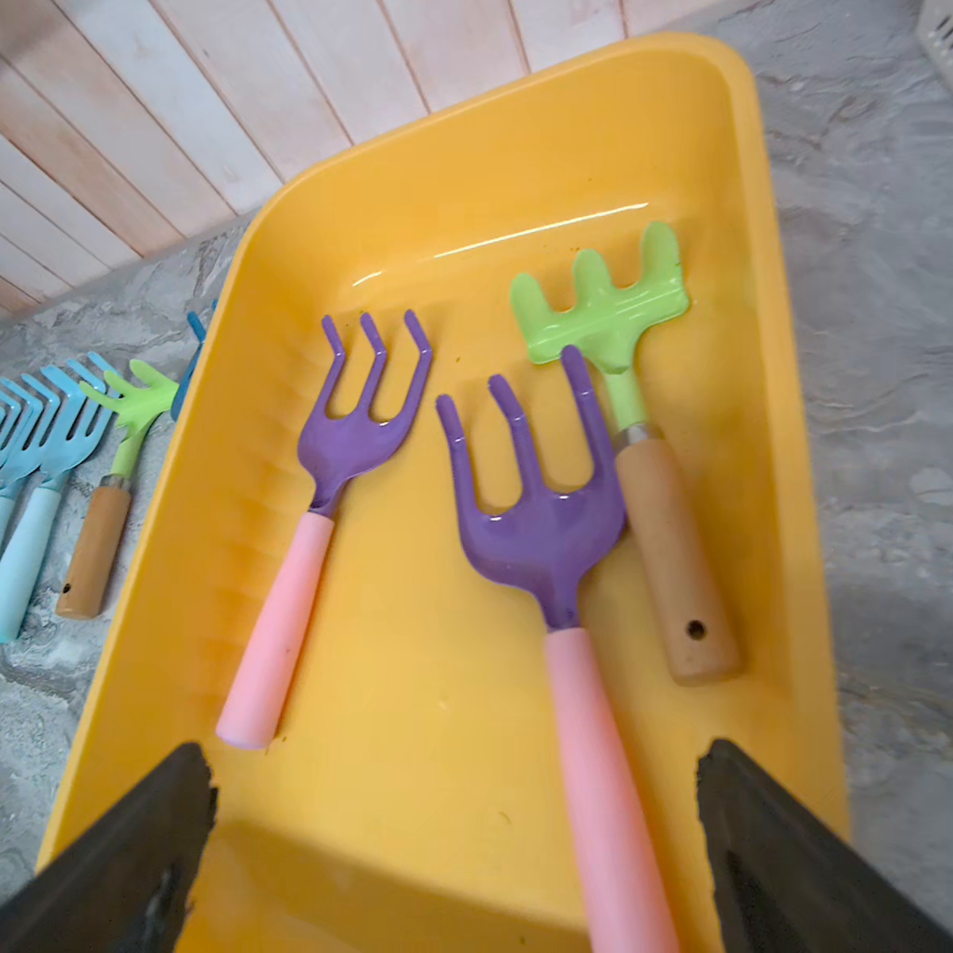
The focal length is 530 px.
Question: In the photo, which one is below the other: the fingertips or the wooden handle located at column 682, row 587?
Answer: the fingertips

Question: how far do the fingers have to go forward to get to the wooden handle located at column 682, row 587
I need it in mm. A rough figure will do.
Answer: 82

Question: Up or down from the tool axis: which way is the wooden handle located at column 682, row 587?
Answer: down

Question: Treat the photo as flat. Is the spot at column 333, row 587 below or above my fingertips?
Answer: above

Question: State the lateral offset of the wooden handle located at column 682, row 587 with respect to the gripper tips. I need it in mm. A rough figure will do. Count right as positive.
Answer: +73

